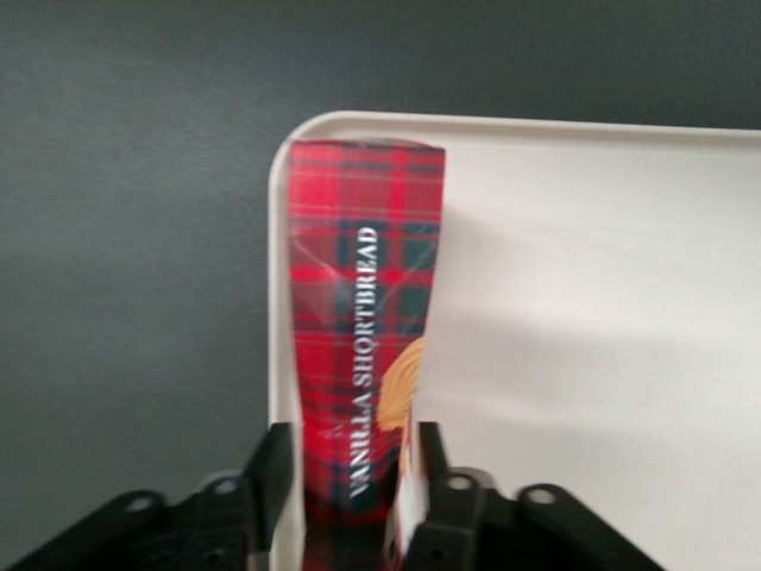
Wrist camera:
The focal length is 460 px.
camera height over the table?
approximately 21.9 cm
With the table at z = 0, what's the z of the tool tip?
approximately 6.1 cm
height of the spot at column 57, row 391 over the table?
approximately 0.0 cm
